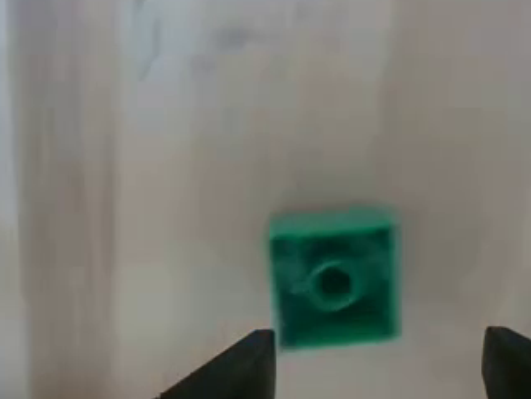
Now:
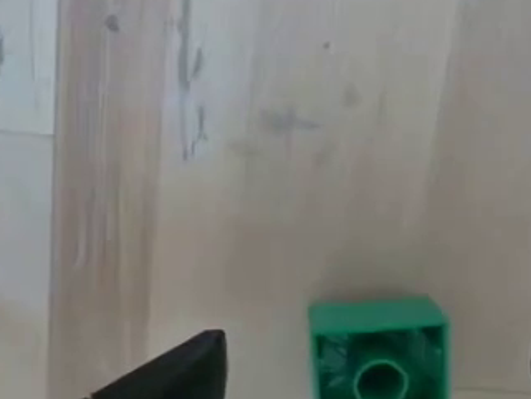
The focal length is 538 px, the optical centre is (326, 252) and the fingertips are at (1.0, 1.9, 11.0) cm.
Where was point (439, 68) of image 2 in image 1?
out of view
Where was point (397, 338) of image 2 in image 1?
[350, 243]
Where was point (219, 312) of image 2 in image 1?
[186, 226]
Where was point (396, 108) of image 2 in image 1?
[345, 24]
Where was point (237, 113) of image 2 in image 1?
[191, 27]
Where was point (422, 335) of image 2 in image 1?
[370, 239]
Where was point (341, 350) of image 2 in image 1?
[298, 256]
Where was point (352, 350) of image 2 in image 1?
[309, 256]
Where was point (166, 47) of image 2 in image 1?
out of view
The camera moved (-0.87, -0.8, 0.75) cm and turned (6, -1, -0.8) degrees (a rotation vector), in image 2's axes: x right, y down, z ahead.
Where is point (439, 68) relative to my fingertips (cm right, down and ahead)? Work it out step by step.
Same point in image 1: out of view, so can't triangulate
Estimated depth ≈ 12.7 cm
Right of the camera = (x - centre x) · depth / focal length = (439 - 326) · 12.7 / 538 = 2.7 cm
Down from the camera = (y - centre y) · depth / focal length = (68 - 252) · 12.7 / 538 = -4.3 cm
From the fingertips = (right, down, depth) - fingertips = (2.7, -4.3, 12.7) - (1.0, 1.9, 11.0) = (1.7, -6.2, 1.7) cm
Is that point where the fingertips would close? no
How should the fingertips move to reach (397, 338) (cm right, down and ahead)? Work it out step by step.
Same point in image 1: (350, 243)
Lens distortion: small
Corrected for the turn = (350, 243) rotated by (-6, 1, 0.8) degrees = (359, 300)
Shift in x = 359 - 397 = -38 px
Pixels from centre = 359 - 326 = 33 px
Depth = (focal length · move right - pixels from centre · move ahead) / shift = (538 · (-0.87) - 33 · 0.75) / (-38) = (-468.06 - 24.75) / (-38) = -492.81 / (-38) = 13.0 cm
Right of the camera = (x - centre x) · depth / focal length = (397 - 326) · 13.0 / 538 = 1.7 cm
Down from the camera = (y - centre y) · depth / focal length = (338 - 252) · 13.0 / 538 = 2.1 cm
From the fingertips = (right, down, depth) - fingertips = (1.7, 2.1, 13.0) - (1.0, 1.9, 11.0) = (0.7, 0.2, 2.0) cm
Is that point where the fingertips would close? no
